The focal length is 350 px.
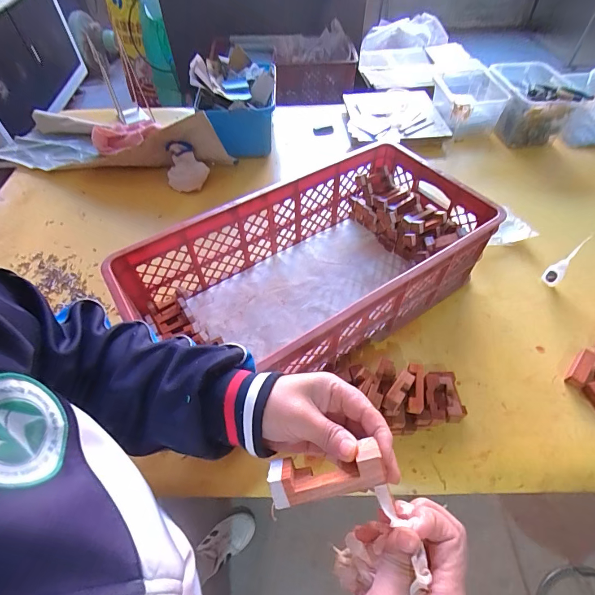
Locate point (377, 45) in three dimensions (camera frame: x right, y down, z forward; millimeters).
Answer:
(450, -1412, 1963)

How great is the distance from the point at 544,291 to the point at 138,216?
97.5 centimetres

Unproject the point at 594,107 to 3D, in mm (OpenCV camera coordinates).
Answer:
(850, -543, 1002)

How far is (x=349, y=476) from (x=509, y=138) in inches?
45.91

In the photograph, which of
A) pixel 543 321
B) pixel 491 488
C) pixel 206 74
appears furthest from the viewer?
pixel 206 74

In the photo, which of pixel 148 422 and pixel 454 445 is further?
pixel 454 445

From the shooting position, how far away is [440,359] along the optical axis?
0.648m

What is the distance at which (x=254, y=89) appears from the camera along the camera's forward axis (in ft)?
3.303

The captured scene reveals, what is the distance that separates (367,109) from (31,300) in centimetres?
112.3

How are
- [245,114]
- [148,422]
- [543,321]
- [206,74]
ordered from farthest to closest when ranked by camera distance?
[206,74] > [245,114] > [543,321] > [148,422]

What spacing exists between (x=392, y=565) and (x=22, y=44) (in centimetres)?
275.9

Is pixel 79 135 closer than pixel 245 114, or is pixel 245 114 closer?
pixel 245 114

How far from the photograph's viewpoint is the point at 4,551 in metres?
0.157

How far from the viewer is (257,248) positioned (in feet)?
2.474

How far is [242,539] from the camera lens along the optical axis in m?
1.032

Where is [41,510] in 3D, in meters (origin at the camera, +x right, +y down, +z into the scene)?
(-0.127, 0.106, 0.174)

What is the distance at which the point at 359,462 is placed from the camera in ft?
0.762

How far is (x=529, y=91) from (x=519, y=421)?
1000 mm

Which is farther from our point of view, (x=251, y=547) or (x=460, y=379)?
(x=251, y=547)

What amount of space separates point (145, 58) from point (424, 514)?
2296 millimetres

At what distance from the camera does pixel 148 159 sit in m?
0.984

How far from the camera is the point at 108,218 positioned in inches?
35.52

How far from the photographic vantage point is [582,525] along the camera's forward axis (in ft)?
3.384
